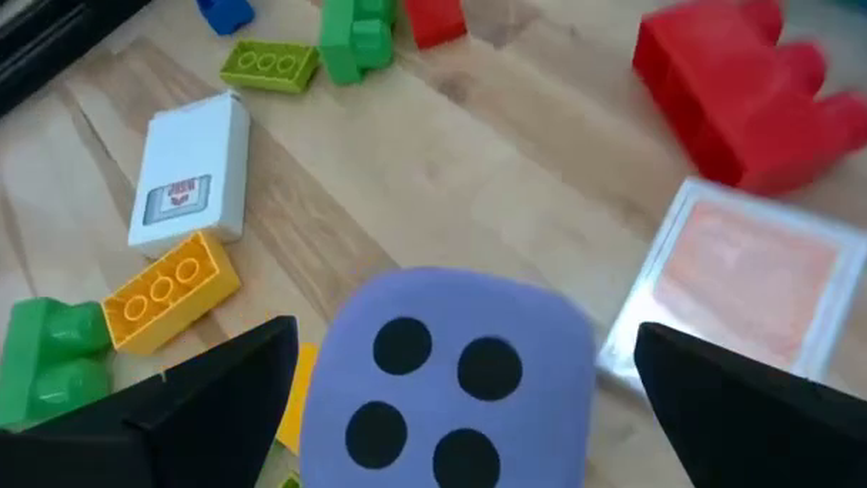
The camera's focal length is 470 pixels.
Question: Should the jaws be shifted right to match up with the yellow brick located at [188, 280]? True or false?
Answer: false

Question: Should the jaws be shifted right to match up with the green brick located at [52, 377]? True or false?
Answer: false

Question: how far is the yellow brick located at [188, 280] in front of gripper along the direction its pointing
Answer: 12.0 cm ahead.

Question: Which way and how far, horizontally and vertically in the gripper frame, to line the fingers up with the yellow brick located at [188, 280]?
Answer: You'd move 13.1 cm to the left and 3.7 cm down.

